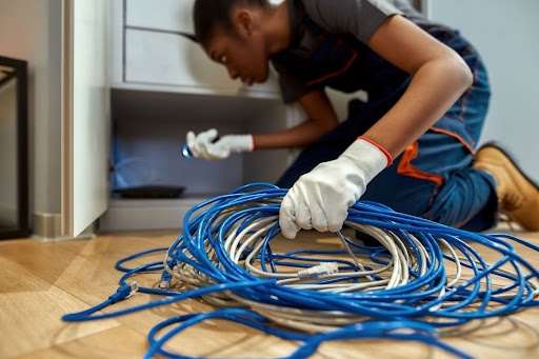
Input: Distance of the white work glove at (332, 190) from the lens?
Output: 68.5 centimetres
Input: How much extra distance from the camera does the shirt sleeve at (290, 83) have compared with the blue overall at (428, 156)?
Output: 21.4 centimetres
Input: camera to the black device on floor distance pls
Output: 132.3 centimetres
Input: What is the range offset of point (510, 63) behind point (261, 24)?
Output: 57.4 centimetres
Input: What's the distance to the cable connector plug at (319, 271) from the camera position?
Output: 59.2 centimetres
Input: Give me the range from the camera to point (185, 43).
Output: 119.3 centimetres
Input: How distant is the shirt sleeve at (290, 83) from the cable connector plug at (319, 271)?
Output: 73.1 centimetres
